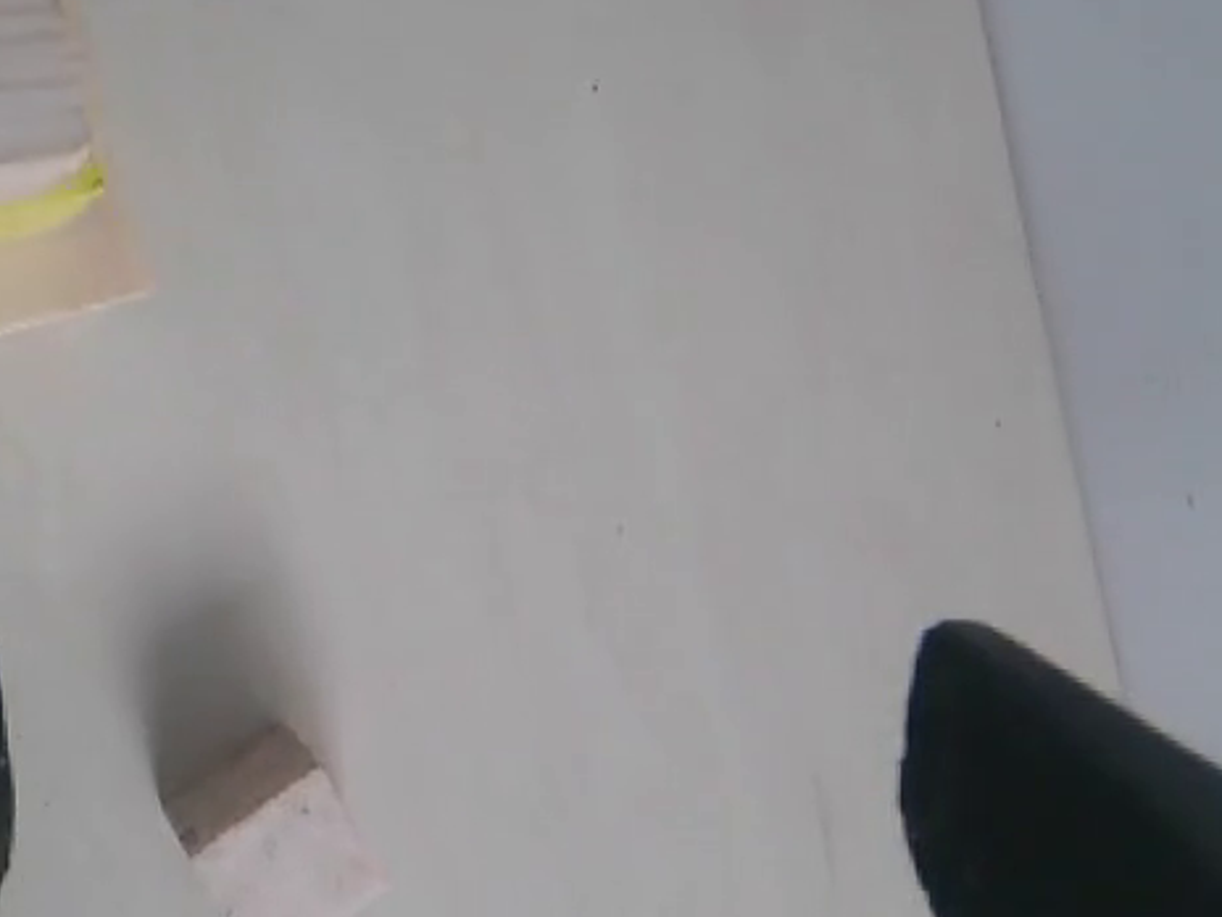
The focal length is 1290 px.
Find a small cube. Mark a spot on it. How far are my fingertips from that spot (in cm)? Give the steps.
Where the fingertips would meet: pixel (457, 731), depth ≈ 12.0 cm
Small cube: pixel (283, 865), depth ≈ 33.1 cm
Forward = object depth − fingertip depth = 33.1 − 12.0 = 21.1 cm
Right of the fingertips ≈ -4.2 cm
Down from the fingertips ≈ 9.3 cm
Straight-line distance = √(forward² + right² + down²) = √(21.1² + (-4.2)² + 9.3²) = 23.4 cm
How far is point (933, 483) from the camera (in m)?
0.464
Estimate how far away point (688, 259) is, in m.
0.424
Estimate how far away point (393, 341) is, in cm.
38.4
